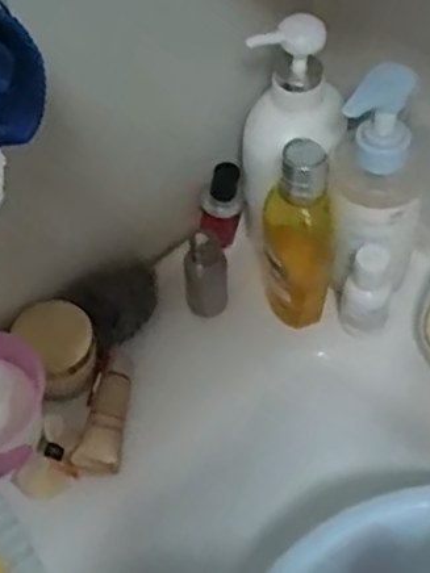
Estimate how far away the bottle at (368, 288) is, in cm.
57.8
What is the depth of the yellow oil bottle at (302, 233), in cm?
56.1
